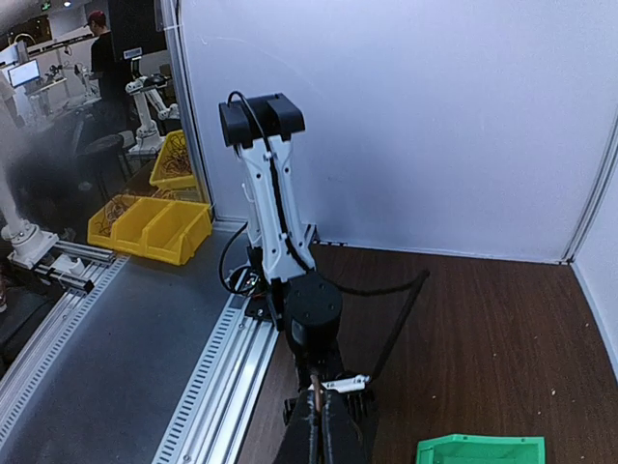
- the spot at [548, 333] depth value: 21 in
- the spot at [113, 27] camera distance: 23 in
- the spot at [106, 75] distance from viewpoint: 98 in
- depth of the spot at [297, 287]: 13 in
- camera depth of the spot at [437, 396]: 18 in
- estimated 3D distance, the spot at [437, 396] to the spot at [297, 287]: 13 in
